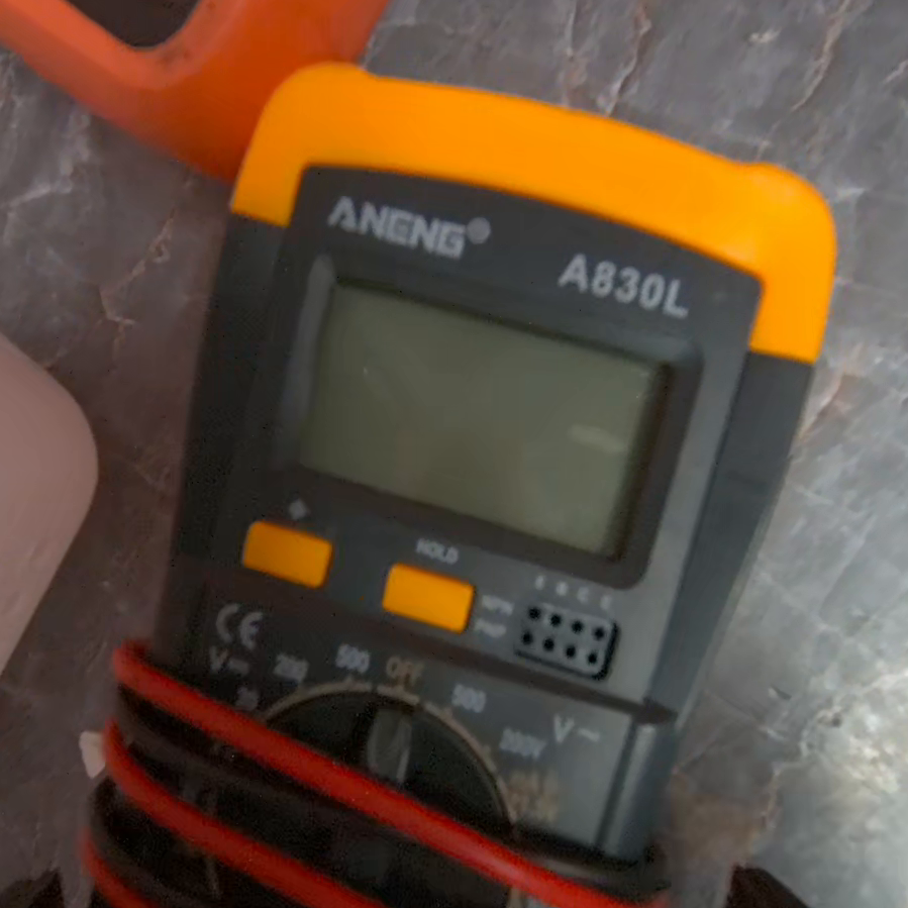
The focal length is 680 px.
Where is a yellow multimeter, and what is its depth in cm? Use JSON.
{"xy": [520, 310], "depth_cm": 7.6}
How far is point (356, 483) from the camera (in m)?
0.081
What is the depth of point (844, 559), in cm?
10.0
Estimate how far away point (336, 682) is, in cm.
7.9
